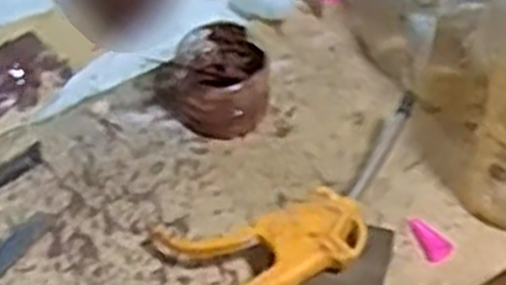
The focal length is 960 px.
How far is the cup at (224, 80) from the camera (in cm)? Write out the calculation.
Opposite edges: (218, 21), (218, 140)
Real span: about 8.3 cm
Span in the image = 140 - 21 = 119 px
Distance = focal length * real span / span in the image = 960 * 8.3 / 119 = 67.0 cm
